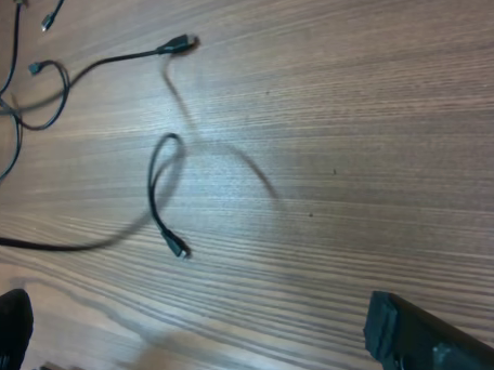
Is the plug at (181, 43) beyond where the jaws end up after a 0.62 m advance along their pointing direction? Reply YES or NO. NO
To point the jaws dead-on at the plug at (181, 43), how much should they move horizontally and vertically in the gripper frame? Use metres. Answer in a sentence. Translate 0.034 m left and 0.044 m up.
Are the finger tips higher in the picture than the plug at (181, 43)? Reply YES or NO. NO.
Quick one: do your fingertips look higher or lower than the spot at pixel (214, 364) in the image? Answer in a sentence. The fingertips are higher in the image.
